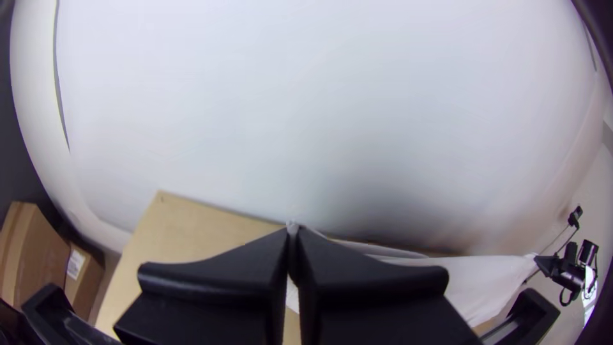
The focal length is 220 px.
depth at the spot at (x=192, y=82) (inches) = 13.2
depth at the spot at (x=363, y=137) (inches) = 15.5
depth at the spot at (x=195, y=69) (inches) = 12.6
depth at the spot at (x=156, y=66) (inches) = 12.2
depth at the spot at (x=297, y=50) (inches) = 11.8
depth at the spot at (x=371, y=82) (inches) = 12.8
